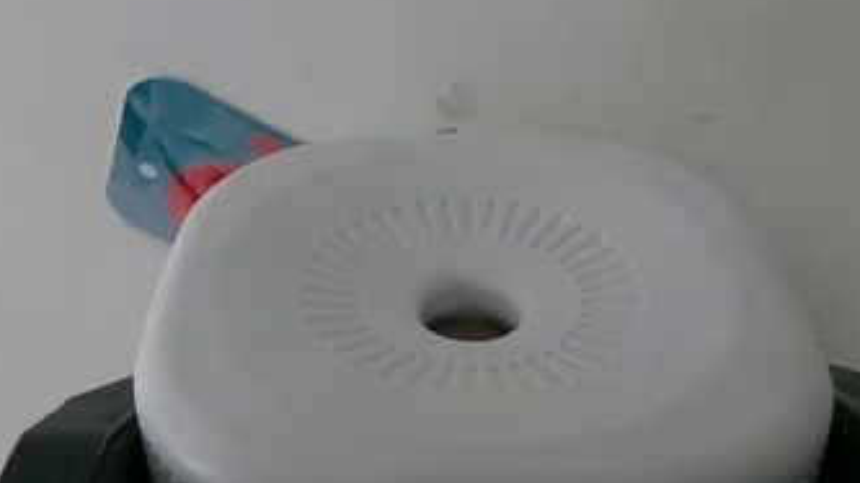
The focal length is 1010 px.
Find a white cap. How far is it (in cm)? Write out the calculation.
Pixel: (486, 404)
Endpoints: (158, 479), (809, 479)
Apparent size = 809 - 158 = 651 px
Physical size ≈ 4.7 cm
Depth = focal length * physical size / apparent size = 1010 * 4.7 / 651 = 7.3 cm
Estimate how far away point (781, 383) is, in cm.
7.4
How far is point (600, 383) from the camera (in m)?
0.074
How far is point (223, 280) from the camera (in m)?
0.086
